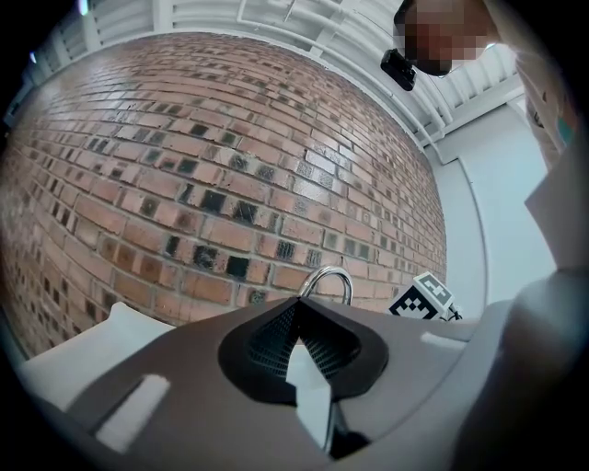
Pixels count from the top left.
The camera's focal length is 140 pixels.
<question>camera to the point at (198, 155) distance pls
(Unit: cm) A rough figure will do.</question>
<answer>About 28 centimeters</answer>
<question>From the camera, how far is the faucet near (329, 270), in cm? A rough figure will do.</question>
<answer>About 26 centimeters</answer>
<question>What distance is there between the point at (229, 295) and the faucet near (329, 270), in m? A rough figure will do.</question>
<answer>About 0.22 meters</answer>
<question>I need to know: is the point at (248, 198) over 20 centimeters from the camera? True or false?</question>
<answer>True</answer>
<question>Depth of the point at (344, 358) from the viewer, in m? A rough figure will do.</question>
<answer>About 0.06 meters</answer>
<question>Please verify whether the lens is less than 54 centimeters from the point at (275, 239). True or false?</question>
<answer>True</answer>
